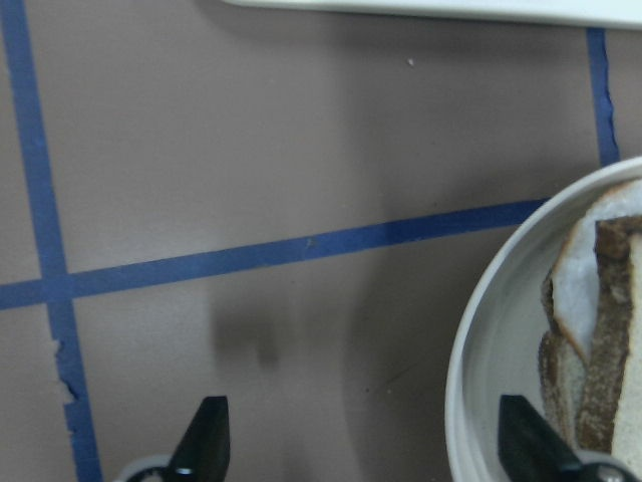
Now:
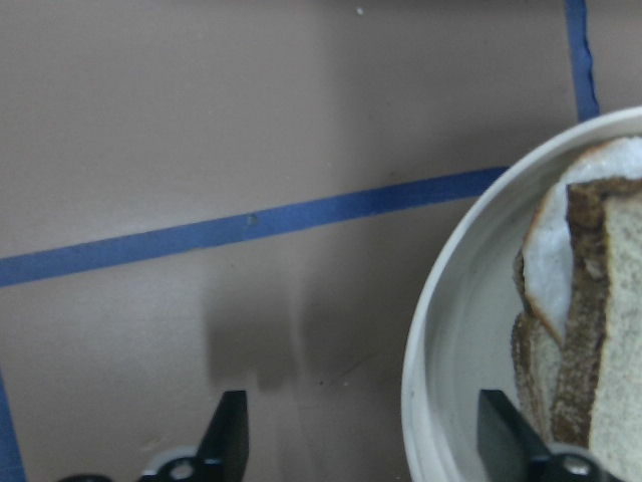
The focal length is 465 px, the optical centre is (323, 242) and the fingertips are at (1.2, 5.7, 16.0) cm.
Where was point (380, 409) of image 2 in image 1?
[419, 416]
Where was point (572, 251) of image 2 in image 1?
[598, 278]
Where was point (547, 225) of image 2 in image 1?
[574, 254]
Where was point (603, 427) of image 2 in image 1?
[624, 434]
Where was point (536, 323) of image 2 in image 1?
[563, 341]
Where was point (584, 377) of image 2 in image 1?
[608, 389]
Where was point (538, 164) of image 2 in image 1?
[567, 201]
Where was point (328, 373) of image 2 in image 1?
[374, 381]
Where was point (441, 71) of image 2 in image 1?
[481, 116]
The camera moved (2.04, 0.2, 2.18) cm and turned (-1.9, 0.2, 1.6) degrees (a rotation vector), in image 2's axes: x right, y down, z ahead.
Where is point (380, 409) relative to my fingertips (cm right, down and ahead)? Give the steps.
In image 1: (419, 416)
Lens distortion: small
Without the rotation = (419, 416) rotated by (1.9, -0.2, -1.6) degrees = (421, 396)
Shift in x = 421 - 380 = 41 px
Pixels from centre = 421 - 323 = 98 px
Depth = (focal length * move right - pixels from centre * move ahead) / shift = (465 * 2.04 - 98 * 2.18) / 41 = (948.6 - 213.64) / 41 = 734.96 / 41 = 17.9 cm
Right of the camera = (x - centre x) * depth / focal length = (380 - 323) * 17.9 / 465 = 2.2 cm
Down from the camera = (y - centre y) * depth / focal length = (409 - 242) * 17.9 / 465 = 6.4 cm
From the fingertips = (right, down, depth) - fingertips = (2.2, 6.4, 17.9) - (1.2, 5.7, 16.0) = (1.0, 0.7, 1.9) cm
Between the fingers? no
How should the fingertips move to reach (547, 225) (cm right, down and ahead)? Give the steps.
In image 1: (574, 254)
Lens distortion: small
Without the rotation = (574, 254) rotated by (1.9, -0.2, -1.6) degrees = (572, 232)
Shift in x = 572 - 547 = 25 px
Pixels from centre = 572 - 323 = 249 px
Depth = (focal length * move right - pixels from centre * move ahead) / shift = (465 * 2.04 - 249 * 2.18) / 25 = (948.6 - 542.82) / 25 = 405.78 / 25 = 16.2 cm
Right of the camera = (x - centre x) * depth / focal length = (547 - 323) * 16.2 / 465 = 7.8 cm
Down from the camera = (y - centre y) * depth / focal length = (225 - 242) * 16.2 / 465 = -0.6 cm
From the fingertips = (right, down, depth) - fingertips = (7.8, -0.6, 16.2) - (1.2, 5.7, 16.0) = (6.6, -6.3, 0.2) cm
Between the fingers? no
